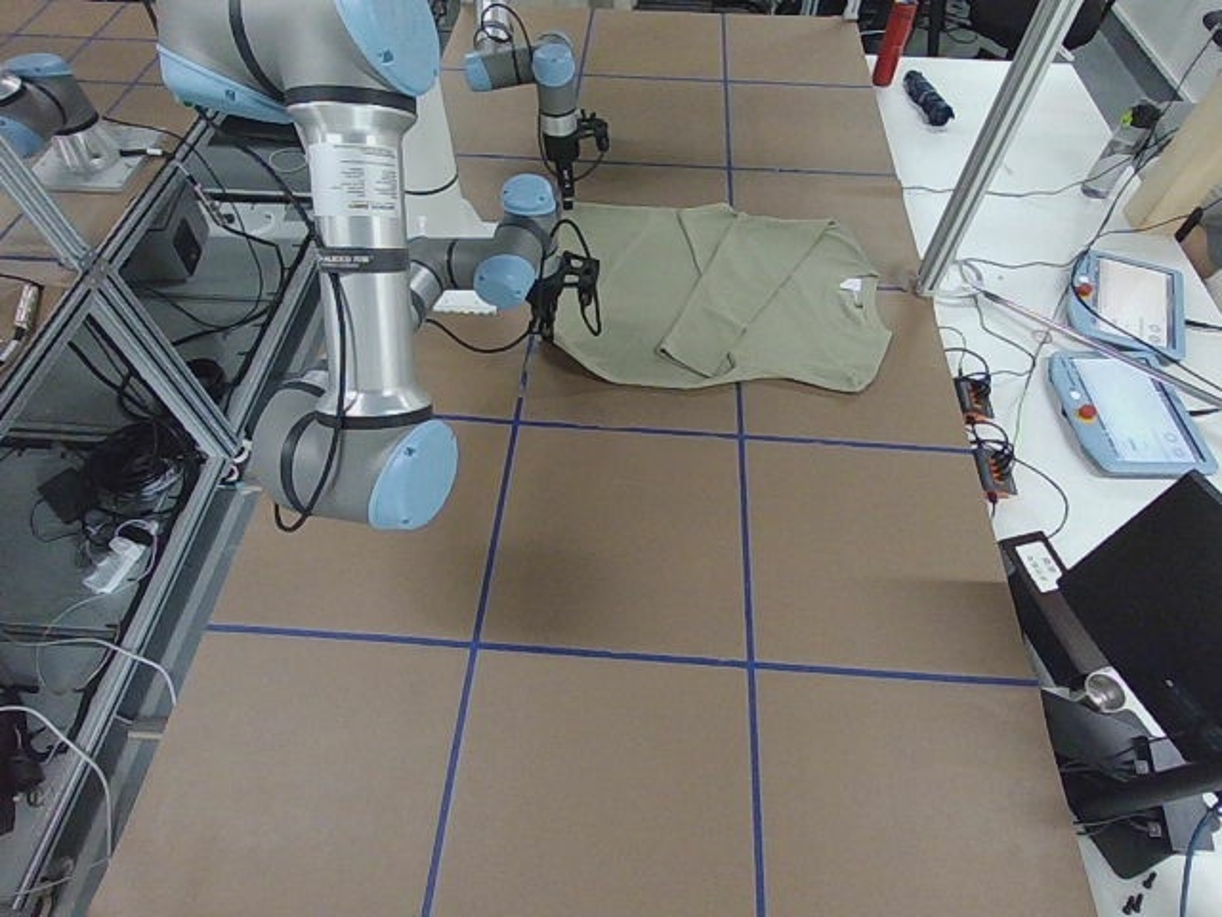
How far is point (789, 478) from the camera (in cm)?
118.9
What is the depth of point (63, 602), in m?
1.83
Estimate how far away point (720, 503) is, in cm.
116.0
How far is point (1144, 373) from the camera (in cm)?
141.1
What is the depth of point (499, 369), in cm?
132.6
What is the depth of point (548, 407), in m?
1.27
